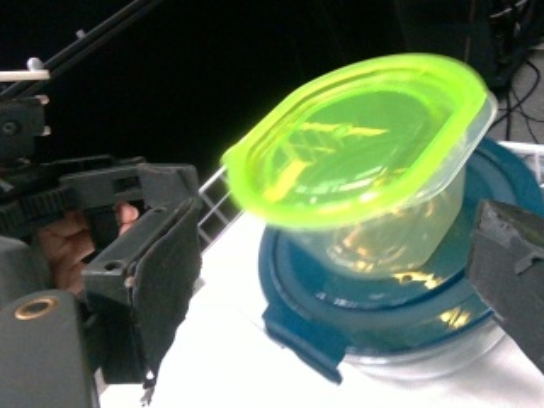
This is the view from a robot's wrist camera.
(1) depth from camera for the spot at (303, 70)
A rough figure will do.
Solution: ~144 cm
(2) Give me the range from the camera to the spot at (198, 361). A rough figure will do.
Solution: ~53 cm
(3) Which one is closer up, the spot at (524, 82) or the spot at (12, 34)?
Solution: the spot at (12, 34)
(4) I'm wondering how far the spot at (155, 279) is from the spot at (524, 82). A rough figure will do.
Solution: ~196 cm
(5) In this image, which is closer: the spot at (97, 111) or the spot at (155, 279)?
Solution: the spot at (155, 279)
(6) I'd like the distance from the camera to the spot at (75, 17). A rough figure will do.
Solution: ~101 cm
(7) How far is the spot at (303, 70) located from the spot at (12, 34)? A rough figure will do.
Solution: ~91 cm
